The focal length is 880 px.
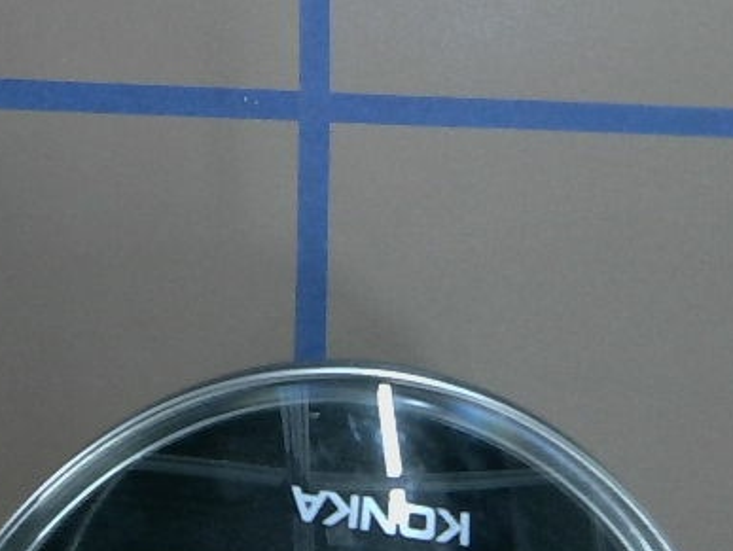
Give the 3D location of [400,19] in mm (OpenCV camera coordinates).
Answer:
(11, -85, 291)

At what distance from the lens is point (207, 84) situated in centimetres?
27.9

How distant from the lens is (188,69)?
278 millimetres

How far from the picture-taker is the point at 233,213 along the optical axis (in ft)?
0.909

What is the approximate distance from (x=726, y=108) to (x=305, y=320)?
15.8 cm

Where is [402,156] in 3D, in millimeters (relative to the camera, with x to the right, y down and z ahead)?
(12, -39, 287)

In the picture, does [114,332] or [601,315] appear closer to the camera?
[114,332]

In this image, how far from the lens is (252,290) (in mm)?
276

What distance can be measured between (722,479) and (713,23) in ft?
0.496

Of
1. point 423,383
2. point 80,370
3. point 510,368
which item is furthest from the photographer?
point 510,368

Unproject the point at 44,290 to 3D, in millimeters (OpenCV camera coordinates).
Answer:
(-100, 5, 265)

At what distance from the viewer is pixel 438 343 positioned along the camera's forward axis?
11.21 inches

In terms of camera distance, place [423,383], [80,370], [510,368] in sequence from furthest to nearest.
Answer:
[510,368] → [80,370] → [423,383]

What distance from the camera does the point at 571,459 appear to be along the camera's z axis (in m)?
0.225

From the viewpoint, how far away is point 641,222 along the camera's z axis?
299mm

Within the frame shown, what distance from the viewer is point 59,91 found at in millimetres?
271

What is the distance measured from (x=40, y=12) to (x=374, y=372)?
0.160 m

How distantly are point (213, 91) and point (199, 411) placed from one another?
4.36 inches

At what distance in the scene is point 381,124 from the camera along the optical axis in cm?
28.7

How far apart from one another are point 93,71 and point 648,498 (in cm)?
22.3

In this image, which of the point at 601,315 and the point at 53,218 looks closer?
the point at 53,218

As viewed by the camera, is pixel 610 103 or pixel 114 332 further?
pixel 610 103
